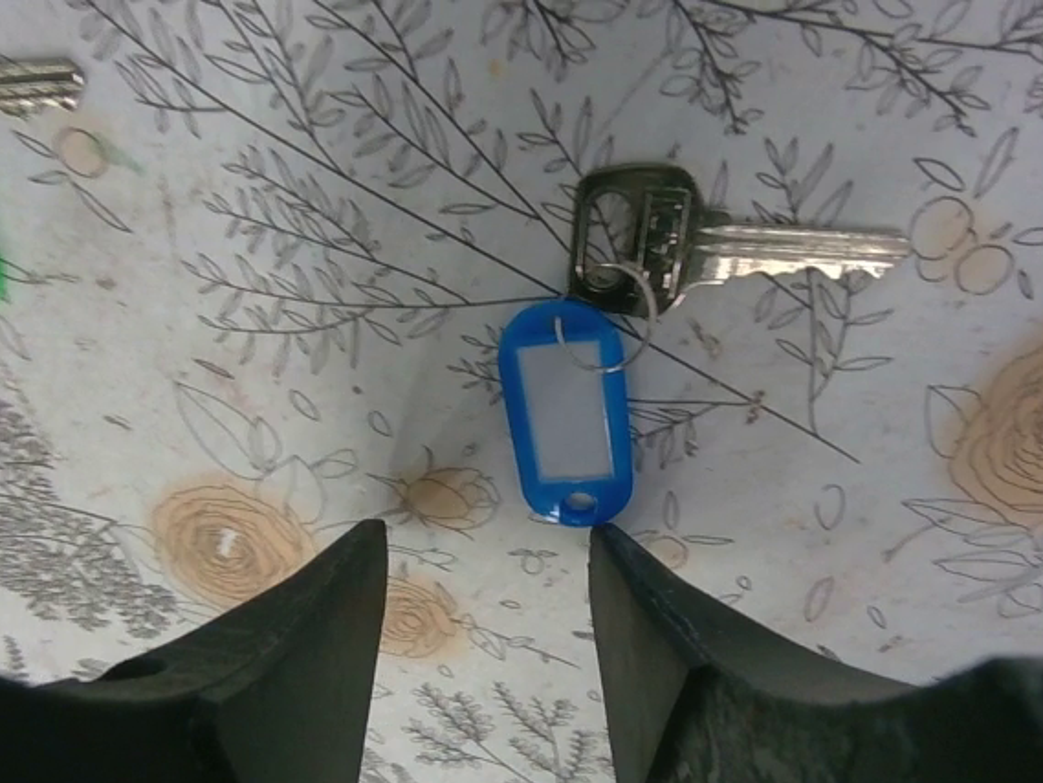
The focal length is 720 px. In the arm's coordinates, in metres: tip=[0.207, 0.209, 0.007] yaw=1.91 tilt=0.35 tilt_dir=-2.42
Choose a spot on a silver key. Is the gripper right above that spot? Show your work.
Silver key: at (715, 242)
Where the gripper would land: (489, 526)
Offset right in the image ≈ 0.037 m
Offset up in the image ≈ 0.062 m
Image right, in the arm's axes = (cos(yaw), sin(yaw)) = (cos(1.91), sin(1.91)) = (-0.333, 0.943)
Image up, in the arm's axes = (-sin(yaw), cos(yaw)) = (-0.943, -0.333)
Move = offset right · image right + offset up · image up = 0.037 · (-0.333, 0.943) + 0.062 · (-0.943, -0.333) = (-0.071, 0.014) m
Target = tip + move = (0.207, 0.209) + (-0.071, 0.014) = (0.136, 0.223) m
Distance to move = √((-0.071)² + 0.014²) = 0.072 m
Lined up (within 0.02 m)? 0.072 ≥ 0.02, so no
